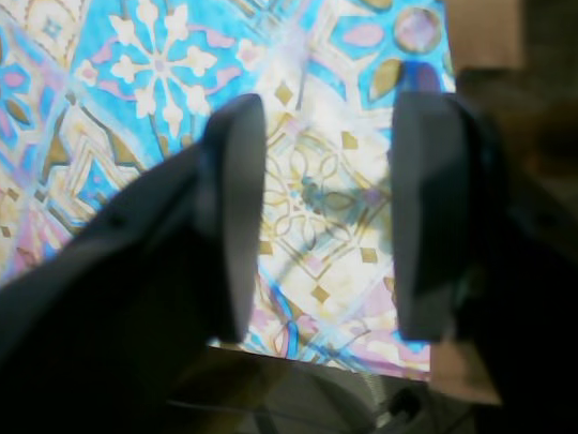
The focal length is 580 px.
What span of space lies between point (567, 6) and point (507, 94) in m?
0.03

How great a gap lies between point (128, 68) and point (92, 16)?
0.096 ft

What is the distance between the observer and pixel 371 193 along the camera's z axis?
236 millimetres

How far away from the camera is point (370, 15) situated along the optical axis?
0.20m

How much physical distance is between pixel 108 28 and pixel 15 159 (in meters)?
0.12

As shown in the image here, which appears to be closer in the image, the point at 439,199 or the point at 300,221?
the point at 439,199

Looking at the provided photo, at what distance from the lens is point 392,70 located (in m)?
0.21

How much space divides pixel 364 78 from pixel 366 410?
1.23 metres

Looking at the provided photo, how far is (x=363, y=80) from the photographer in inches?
8.52

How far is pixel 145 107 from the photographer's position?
28.1 cm

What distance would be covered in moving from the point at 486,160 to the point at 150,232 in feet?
0.17

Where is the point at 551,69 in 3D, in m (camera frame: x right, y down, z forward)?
(0.087, -0.049, 0.181)

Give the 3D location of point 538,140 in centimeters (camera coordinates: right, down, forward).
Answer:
(8.7, -2.6, 19.3)

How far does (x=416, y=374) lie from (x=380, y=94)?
12.9 centimetres

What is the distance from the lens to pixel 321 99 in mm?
230

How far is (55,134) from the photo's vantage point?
32.4cm

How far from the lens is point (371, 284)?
10.07 inches

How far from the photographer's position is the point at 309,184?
9.83 inches

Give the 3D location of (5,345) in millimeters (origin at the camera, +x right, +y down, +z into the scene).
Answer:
(-29, 13, 65)
